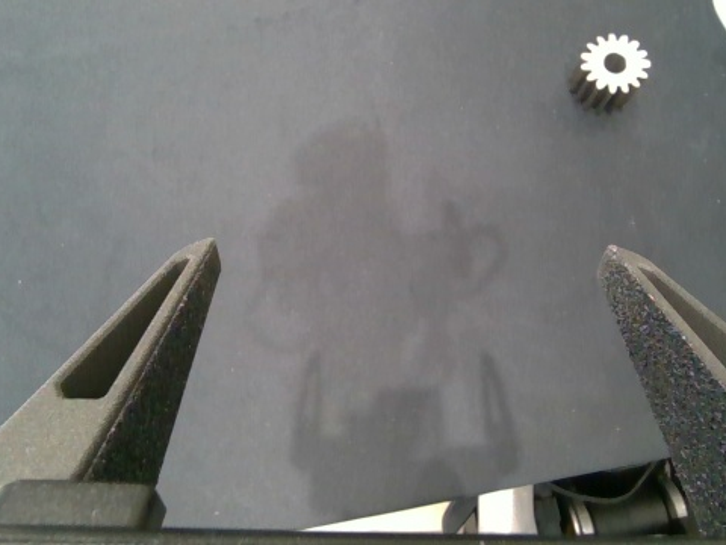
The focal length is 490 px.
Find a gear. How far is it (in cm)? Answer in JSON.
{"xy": [608, 74], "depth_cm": 30.9}
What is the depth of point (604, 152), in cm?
32.8
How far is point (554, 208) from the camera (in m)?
0.322
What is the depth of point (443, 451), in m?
0.297
